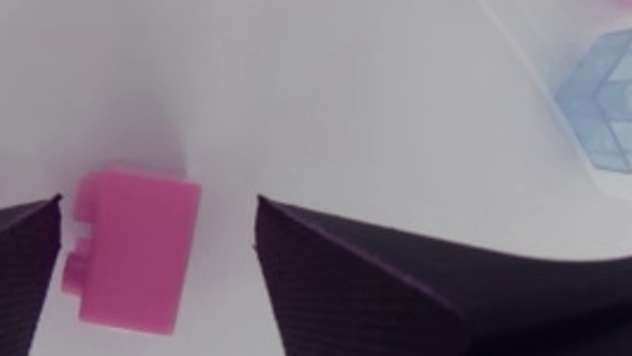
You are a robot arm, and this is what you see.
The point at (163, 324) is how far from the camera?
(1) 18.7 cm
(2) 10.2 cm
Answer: (2) 10.2 cm
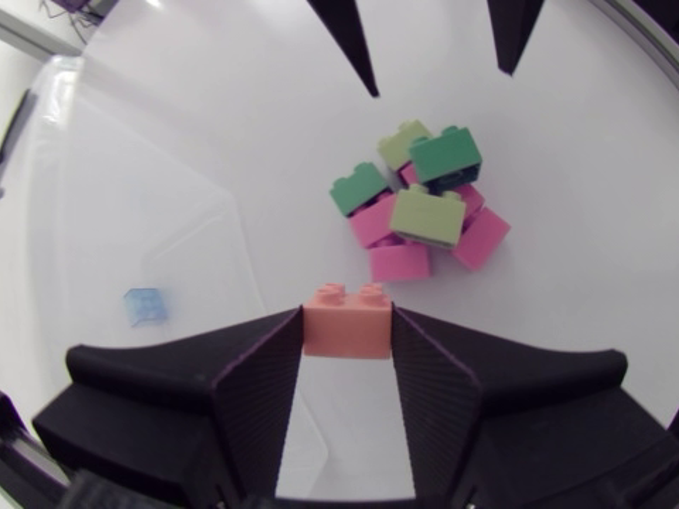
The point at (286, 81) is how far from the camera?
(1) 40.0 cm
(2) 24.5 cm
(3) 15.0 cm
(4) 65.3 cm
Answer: (2) 24.5 cm
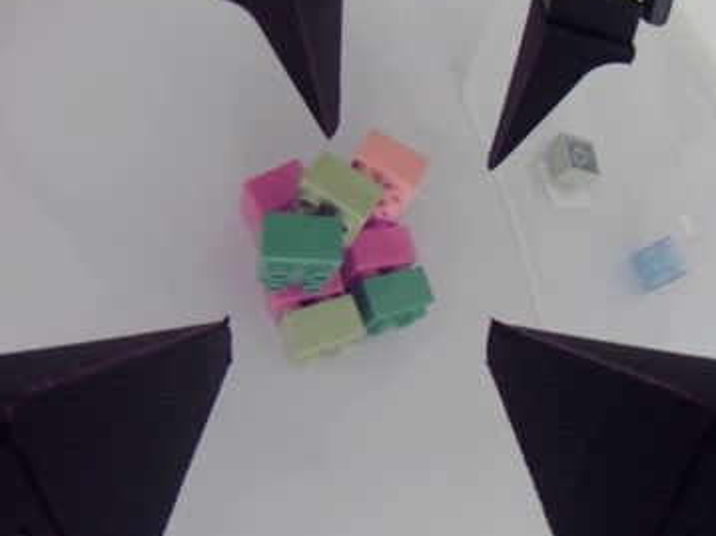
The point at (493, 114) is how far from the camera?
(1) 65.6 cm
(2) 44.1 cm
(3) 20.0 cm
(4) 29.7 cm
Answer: (4) 29.7 cm
